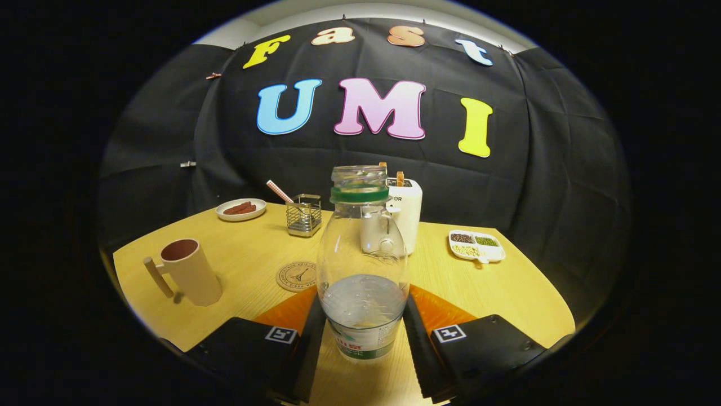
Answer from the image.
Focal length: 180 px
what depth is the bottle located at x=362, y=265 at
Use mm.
around 90 millimeters
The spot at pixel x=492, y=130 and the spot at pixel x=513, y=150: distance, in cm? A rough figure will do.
around 15 centimeters
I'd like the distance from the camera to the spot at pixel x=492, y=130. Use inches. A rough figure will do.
around 22 inches
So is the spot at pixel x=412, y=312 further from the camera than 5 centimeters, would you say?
yep
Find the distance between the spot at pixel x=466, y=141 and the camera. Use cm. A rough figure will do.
around 60 centimeters
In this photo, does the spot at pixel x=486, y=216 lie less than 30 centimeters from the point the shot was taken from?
nope
